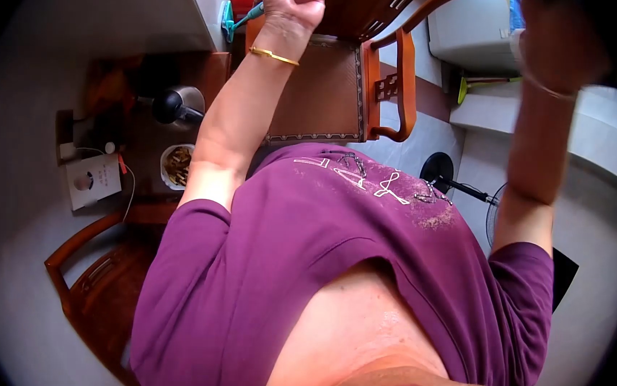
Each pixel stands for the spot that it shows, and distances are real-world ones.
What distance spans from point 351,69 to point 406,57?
0.869 feet

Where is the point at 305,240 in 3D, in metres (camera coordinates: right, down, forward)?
(-0.002, 0.030, 0.141)

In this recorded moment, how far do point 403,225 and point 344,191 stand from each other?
6.1 centimetres

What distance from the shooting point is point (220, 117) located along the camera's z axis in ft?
0.81

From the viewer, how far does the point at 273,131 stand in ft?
2.93

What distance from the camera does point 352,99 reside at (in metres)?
0.92

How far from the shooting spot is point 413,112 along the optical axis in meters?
0.74

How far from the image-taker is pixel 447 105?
4.496ft

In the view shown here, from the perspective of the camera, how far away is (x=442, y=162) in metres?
1.48

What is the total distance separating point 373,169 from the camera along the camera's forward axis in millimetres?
263

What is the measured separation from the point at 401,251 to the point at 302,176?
0.11 metres

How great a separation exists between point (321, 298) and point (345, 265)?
2.9 cm

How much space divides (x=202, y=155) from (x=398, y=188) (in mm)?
233

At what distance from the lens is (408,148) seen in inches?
56.54

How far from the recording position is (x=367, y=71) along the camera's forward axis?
884 mm

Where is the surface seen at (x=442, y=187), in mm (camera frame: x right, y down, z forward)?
(1064, -52, 1541)

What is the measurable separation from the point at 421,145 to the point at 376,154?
0.41 m

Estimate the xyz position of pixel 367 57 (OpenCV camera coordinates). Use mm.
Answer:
(278, -619, 861)
